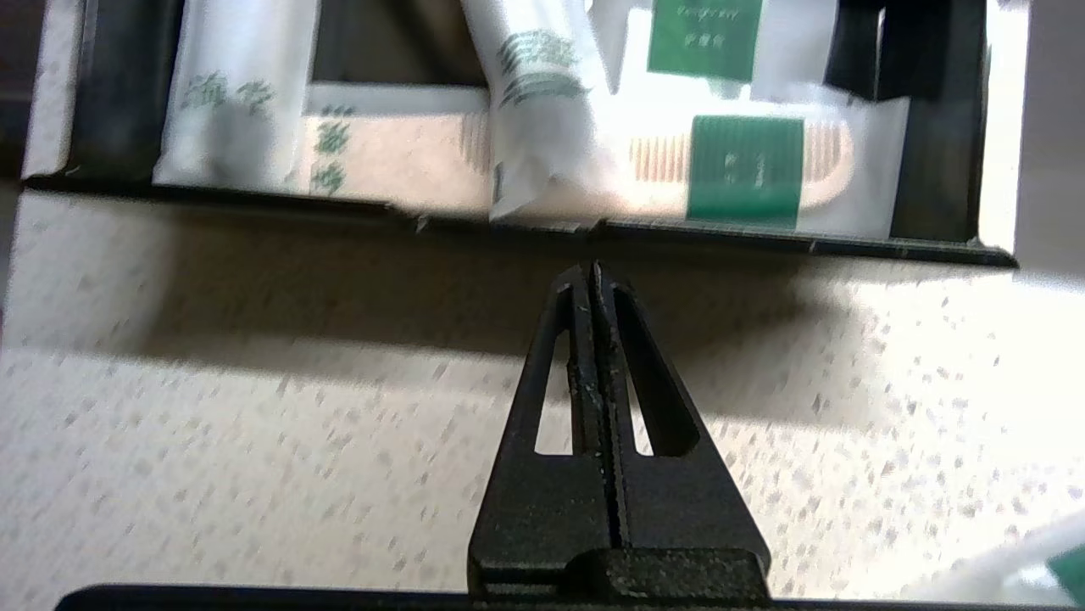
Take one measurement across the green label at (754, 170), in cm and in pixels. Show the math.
Physical size: about 2.9 cm
Endpoints: (689, 166), (803, 173)
Apparent size = sqrt((803 - 689)^2 + (173 - 166)^2) = 114 px
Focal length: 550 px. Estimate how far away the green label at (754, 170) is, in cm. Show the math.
Distance = focal length * physical size / apparent size = 550 * 2.9 / 114 = 14.0 cm
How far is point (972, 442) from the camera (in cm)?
16.3
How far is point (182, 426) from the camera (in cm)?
17.2
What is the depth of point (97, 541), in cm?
17.2
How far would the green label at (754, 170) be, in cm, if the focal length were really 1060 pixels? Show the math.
Distance = focal length * physical size / apparent size = 1060 * 2.9 / 114 = 27.0 cm
